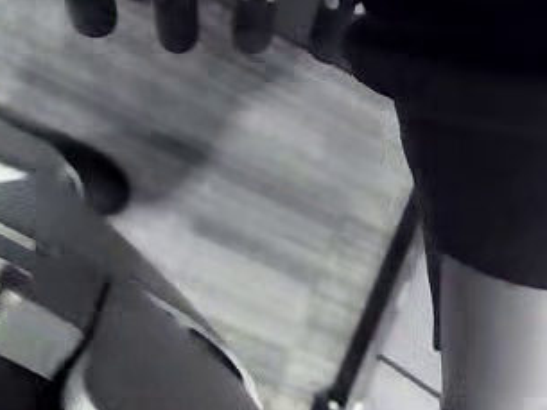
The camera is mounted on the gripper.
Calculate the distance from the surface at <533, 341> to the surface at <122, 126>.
0.541 m
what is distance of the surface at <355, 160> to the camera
0.682 m
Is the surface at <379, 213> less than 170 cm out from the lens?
yes
